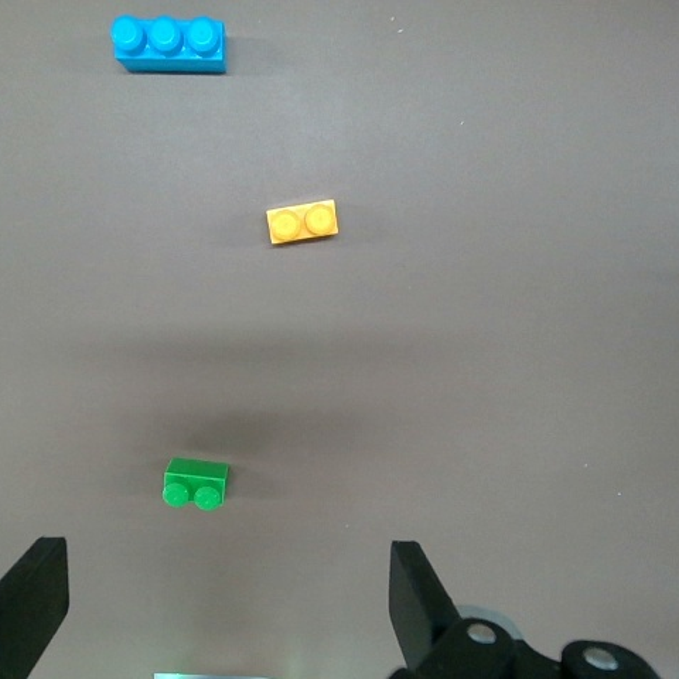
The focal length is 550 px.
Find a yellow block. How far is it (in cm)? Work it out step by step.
Location: (313, 219)
Edges: (268, 227), (335, 217)
Size in pixels = √((335 − 268)² + (227 − 217)²) = 68 px
True size ≈ 6.3 cm
Distance = focal length × true size ÷ size in pixels = 550 × 6.3 ÷ 68 = 51.0 cm
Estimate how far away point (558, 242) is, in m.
0.525
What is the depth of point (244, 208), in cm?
51.9
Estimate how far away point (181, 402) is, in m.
0.560
